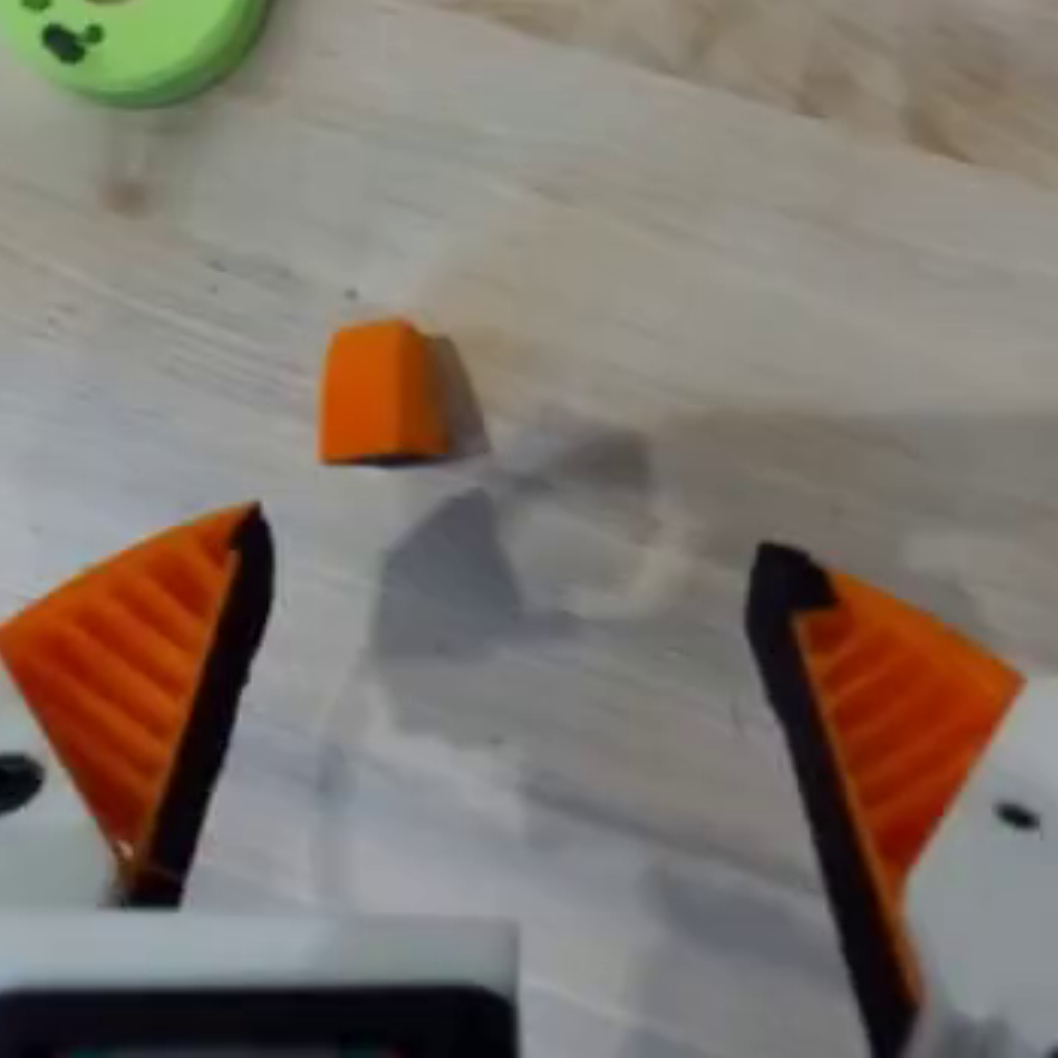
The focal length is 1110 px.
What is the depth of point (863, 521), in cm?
33.5
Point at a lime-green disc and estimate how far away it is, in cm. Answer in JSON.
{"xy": [137, 49], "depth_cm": 33.3}
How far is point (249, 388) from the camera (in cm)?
35.1
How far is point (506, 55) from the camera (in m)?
0.343
